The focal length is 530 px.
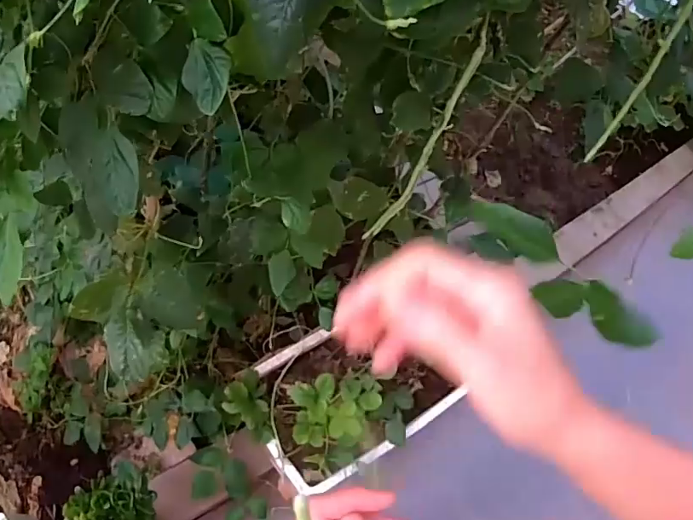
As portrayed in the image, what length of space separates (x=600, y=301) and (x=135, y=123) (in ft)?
1.704

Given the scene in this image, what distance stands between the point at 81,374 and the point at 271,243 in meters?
0.845

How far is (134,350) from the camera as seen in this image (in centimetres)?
67.4

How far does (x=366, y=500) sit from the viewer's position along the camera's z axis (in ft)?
0.940

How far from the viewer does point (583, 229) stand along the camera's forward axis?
1675 millimetres

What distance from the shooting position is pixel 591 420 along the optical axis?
0.251 metres

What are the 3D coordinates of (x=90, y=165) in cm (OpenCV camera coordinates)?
(-22.0, -8.5, 40.9)

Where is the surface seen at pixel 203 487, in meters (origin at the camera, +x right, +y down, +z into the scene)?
(-0.333, 0.520, 1.098)

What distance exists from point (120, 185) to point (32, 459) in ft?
3.870

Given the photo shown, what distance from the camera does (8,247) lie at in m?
0.427

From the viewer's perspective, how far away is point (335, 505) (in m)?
0.281

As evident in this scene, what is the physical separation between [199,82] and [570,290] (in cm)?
39.0

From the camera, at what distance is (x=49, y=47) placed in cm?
40.2

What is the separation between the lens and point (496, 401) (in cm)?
24.3

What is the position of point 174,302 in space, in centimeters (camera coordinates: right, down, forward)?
(-24.5, 5.8, 71.5)

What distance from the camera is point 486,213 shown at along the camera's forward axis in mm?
495
